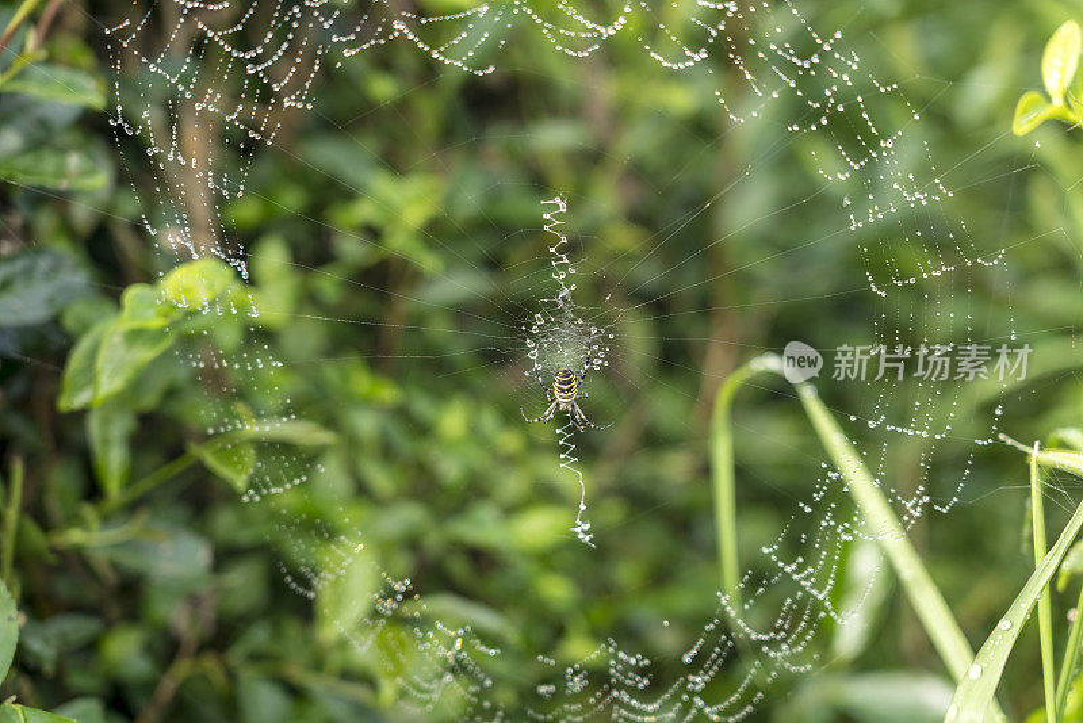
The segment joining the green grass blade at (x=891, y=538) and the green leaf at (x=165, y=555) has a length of 0.20 metres.
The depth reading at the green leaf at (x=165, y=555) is 0.41 metres.
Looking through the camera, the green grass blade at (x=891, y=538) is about 0.37 metres away.
